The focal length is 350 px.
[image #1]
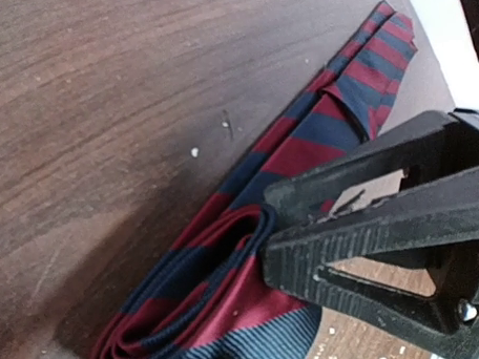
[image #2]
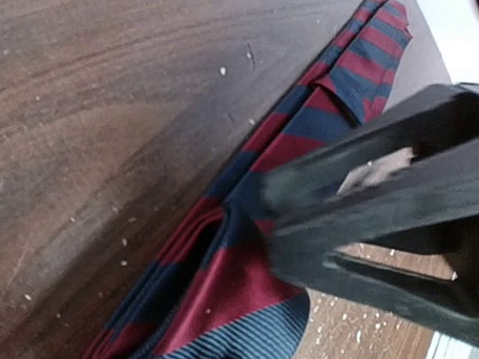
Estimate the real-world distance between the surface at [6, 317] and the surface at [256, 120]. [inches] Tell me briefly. Best guess: 5.0 in.
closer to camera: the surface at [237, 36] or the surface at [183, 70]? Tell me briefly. The surface at [183, 70], by the look of it.
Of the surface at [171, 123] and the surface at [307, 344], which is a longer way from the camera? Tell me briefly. The surface at [307, 344] is the more distant one.
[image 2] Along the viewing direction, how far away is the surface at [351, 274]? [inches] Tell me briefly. Approximately 3.3 in.
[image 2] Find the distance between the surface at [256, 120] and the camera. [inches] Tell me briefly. 6.3 in or so.
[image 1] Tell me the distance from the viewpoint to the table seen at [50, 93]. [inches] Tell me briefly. It's 4.1 in away.
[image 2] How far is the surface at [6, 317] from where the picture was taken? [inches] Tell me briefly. The surface at [6, 317] sits about 3.1 in away.
